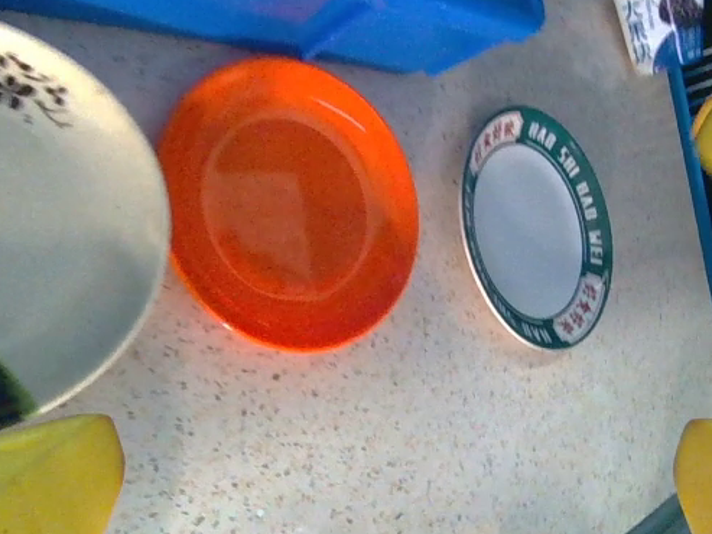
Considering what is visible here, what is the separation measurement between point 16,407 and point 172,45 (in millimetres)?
174

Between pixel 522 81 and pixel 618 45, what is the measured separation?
0.19 meters

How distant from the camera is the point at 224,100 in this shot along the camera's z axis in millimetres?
273

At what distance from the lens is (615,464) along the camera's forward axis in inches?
17.76

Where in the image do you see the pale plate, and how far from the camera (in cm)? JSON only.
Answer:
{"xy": [28, 273], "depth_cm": 22.6}

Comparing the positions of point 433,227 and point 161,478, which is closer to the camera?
point 161,478

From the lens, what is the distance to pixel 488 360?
0.38 meters

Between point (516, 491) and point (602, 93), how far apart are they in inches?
14.65

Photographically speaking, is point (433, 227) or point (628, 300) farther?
point (628, 300)

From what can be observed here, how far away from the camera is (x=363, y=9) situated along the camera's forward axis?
0.25m

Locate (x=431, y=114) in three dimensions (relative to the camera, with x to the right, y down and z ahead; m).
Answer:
(0.051, -0.103, 0.374)

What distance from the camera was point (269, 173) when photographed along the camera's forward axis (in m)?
0.29

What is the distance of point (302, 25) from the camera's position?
271 millimetres

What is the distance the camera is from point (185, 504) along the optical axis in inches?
9.92

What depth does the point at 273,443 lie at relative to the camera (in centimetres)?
27.9

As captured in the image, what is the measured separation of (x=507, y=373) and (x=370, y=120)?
0.645ft

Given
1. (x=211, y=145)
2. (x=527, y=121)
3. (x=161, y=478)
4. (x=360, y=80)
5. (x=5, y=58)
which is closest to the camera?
(x=5, y=58)

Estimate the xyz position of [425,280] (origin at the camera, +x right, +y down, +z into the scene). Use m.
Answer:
(0.044, 0.008, 0.352)

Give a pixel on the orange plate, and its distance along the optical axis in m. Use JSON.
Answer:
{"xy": [288, 204], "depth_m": 0.296}
